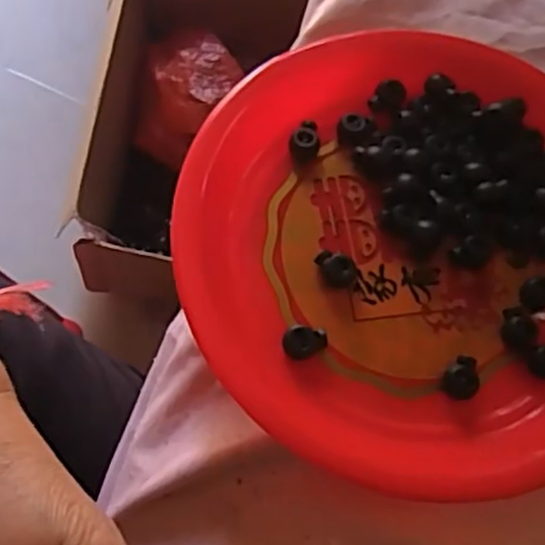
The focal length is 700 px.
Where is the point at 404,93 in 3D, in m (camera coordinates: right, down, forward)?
(0.077, -0.104, 0.421)

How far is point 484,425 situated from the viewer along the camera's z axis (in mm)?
364

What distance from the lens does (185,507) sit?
0.37 metres

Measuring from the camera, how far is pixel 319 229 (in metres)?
0.39

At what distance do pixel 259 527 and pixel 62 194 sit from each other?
680 mm

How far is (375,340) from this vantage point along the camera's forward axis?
37.3 centimetres

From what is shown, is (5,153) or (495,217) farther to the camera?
(5,153)

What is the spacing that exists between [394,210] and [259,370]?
11.8 cm

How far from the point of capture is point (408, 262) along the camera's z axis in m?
0.39

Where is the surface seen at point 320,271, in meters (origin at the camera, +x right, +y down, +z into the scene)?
(0.025, 0.000, 0.380)

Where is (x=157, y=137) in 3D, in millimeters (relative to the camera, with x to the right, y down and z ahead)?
(-143, -166, 865)

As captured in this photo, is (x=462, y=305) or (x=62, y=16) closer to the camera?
(x=462, y=305)

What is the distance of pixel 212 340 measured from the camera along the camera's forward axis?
1.130ft

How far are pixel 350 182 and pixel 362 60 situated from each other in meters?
0.07

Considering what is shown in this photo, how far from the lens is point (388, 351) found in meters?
0.37

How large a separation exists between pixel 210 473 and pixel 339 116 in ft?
0.71

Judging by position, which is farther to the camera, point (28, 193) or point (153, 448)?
point (28, 193)

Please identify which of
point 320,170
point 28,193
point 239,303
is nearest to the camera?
point 239,303

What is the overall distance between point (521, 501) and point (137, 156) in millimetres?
645

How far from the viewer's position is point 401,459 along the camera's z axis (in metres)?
0.34

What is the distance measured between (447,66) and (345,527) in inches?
10.58

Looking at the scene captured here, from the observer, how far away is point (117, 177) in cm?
90.9

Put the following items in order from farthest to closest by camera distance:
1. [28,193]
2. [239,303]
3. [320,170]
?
[28,193]
[320,170]
[239,303]
